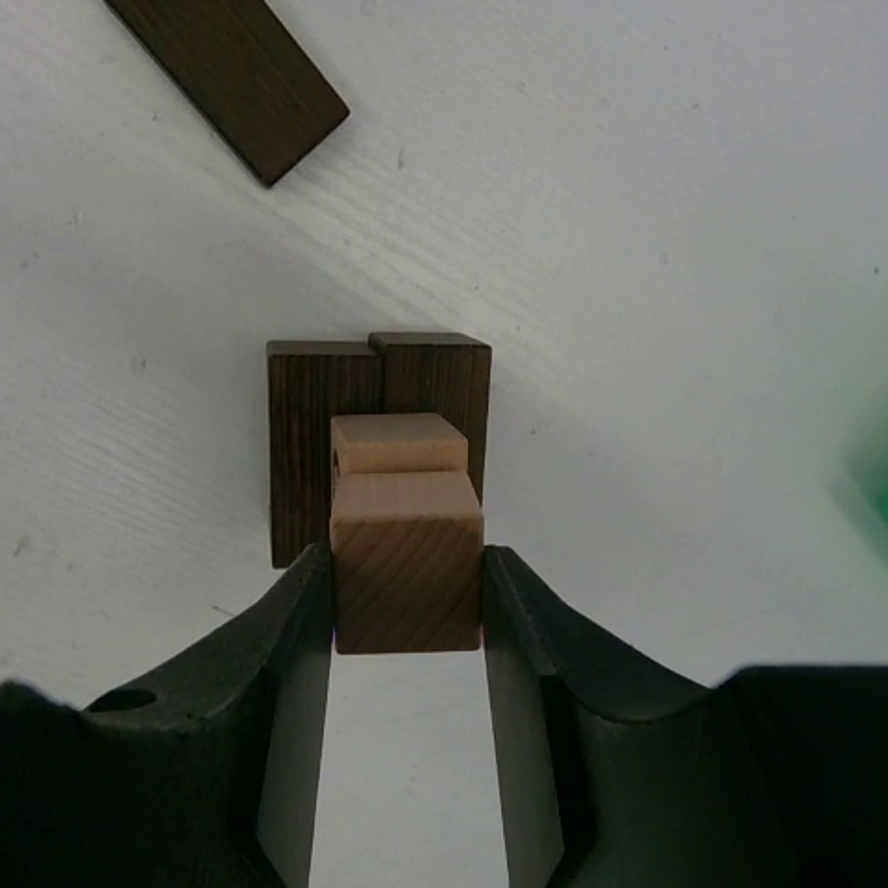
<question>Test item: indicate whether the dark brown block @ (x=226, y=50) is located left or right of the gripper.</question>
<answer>left</answer>
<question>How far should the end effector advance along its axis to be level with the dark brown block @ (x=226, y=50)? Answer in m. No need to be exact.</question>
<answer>around 0.11 metres</answer>
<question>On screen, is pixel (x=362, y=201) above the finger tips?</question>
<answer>yes</answer>
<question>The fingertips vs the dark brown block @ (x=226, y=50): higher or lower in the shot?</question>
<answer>lower</answer>
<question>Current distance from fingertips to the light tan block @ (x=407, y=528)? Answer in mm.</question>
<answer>around 14 millimetres</answer>
